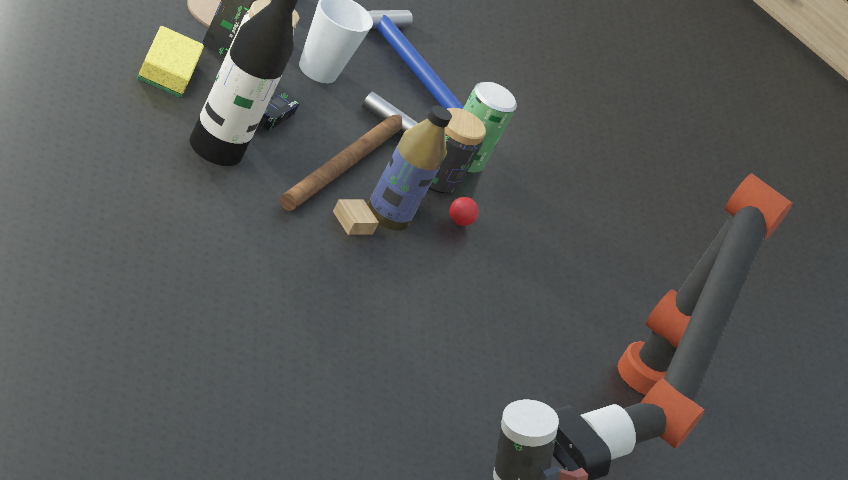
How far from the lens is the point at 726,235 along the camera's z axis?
3216 millimetres

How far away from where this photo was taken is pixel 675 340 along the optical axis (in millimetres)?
3256

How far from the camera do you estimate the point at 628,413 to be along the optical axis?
9.822ft

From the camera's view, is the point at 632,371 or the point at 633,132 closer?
the point at 632,371

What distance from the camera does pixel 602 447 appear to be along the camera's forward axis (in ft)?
9.64

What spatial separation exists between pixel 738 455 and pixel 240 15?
92.5 centimetres

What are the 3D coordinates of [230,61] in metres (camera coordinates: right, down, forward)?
(-0.253, -0.233, 3.232)

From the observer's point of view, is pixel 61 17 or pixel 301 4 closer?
pixel 61 17

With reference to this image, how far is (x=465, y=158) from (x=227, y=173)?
0.35m

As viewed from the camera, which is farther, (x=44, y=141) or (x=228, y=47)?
(x=228, y=47)

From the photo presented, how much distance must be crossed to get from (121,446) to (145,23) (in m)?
0.88

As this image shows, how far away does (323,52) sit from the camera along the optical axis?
11.594ft

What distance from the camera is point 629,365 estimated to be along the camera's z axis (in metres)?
3.30

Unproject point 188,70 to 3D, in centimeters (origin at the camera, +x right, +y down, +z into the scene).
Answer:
(-32.3, -23.2, 338.6)

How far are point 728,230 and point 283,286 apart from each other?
0.58 m

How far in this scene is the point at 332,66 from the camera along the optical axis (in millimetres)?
3550

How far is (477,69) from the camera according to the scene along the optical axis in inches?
149.03
